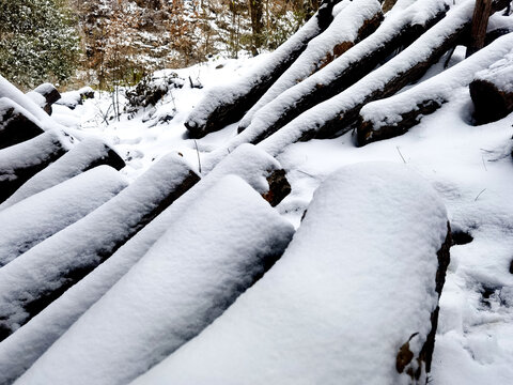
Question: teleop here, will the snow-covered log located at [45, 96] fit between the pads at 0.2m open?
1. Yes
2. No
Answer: 1

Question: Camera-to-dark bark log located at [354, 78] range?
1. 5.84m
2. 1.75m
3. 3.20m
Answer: 2

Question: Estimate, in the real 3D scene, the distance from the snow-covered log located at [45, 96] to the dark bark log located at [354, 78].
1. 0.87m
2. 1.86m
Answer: 2

